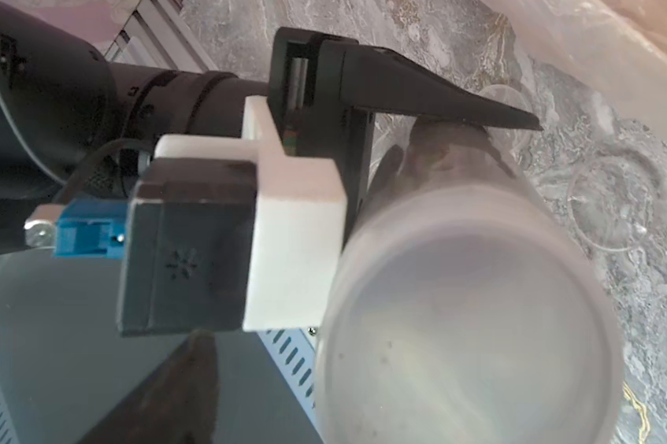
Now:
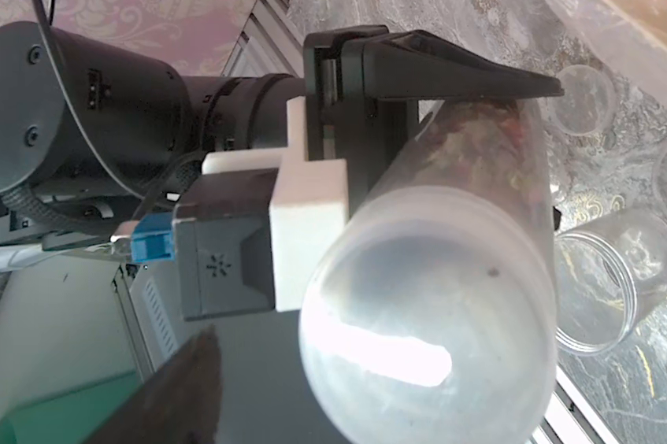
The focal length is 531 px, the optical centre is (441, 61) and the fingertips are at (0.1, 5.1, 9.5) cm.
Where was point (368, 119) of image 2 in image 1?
[340, 126]
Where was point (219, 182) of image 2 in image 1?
[183, 167]
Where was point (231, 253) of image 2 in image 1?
[199, 251]
